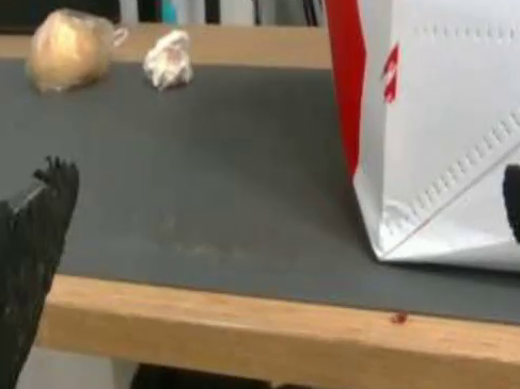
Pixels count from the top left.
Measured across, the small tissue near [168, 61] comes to 5.1 cm.
